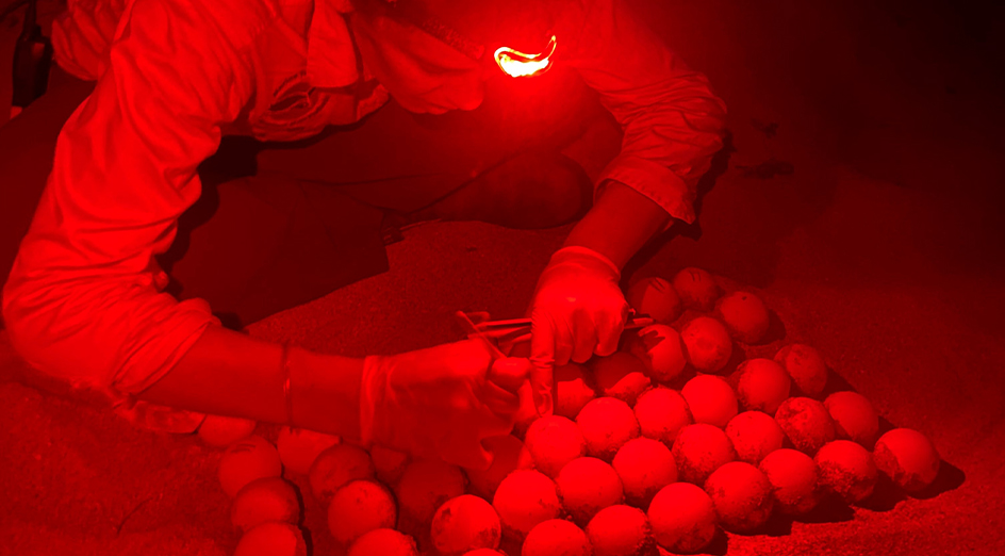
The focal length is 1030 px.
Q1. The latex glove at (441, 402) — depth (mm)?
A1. Approximately 750mm.

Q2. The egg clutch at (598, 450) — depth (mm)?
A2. Approximately 775mm.

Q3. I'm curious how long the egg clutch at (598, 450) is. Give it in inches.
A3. Approximately 20.1in.

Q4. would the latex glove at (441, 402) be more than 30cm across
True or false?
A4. False.

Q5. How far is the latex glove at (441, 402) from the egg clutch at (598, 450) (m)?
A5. Approximately 0.126m.

